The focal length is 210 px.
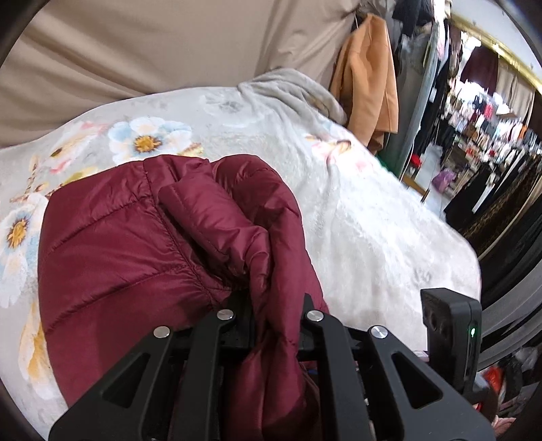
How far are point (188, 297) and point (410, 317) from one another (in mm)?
304

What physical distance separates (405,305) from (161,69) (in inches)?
28.38

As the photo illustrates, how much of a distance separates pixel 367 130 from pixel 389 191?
321 millimetres

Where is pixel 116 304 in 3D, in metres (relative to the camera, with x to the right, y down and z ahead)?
(-0.105, 0.055, 0.104)

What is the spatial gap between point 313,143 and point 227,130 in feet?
0.73

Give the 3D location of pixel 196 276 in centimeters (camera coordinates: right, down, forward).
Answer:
(-5.1, 3.7, 13.3)

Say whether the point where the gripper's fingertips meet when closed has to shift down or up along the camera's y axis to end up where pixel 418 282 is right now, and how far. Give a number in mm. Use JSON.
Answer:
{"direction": "down", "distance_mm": 68}

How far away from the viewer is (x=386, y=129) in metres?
0.64

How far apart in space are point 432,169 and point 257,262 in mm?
4583

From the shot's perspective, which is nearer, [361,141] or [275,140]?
[275,140]

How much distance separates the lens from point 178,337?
0.07 metres

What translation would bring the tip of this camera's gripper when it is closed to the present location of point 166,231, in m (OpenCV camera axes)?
(-0.077, -0.028, 0.010)

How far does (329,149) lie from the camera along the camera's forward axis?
0.51 metres

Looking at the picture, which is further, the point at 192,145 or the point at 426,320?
the point at 192,145

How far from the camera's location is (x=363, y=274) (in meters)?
0.28

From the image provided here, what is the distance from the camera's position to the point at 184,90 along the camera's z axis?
466mm

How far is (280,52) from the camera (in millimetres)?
480

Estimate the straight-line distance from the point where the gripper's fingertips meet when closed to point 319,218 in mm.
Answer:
220

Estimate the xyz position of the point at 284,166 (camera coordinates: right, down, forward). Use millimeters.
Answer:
(26, -112, 404)

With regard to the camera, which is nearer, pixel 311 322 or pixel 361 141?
pixel 311 322

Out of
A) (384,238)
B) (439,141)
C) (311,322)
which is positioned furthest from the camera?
(439,141)

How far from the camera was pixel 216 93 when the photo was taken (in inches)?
19.71

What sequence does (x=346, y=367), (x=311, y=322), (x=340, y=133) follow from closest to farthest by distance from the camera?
(x=346, y=367) → (x=311, y=322) → (x=340, y=133)

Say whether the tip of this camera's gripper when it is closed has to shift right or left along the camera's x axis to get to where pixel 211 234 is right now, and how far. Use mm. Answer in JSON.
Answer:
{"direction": "left", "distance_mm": 32}

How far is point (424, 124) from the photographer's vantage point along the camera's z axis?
1.84 metres

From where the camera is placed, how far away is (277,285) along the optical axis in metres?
0.08

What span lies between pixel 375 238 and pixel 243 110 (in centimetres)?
43.1
